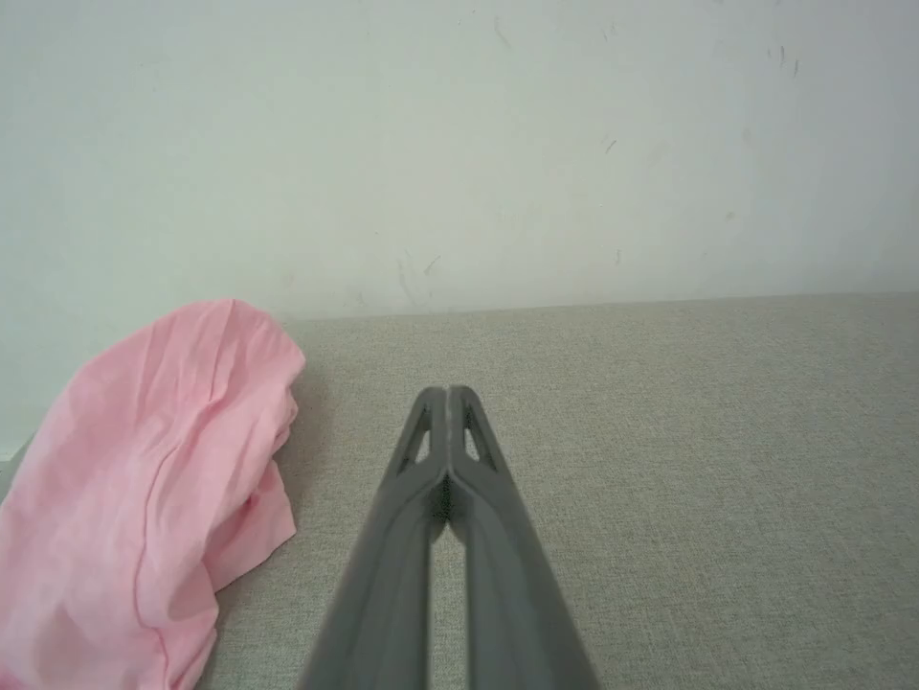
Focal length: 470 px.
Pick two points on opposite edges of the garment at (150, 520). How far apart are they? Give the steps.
Physical size ≈ 12.3 cm
Edges: (25, 456), (247, 570)
Size in pixels = √((247 − 25)² + (570 − 456)²) = 250 px
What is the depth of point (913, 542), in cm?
22.3
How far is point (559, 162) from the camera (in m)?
0.511
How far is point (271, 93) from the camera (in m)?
0.464
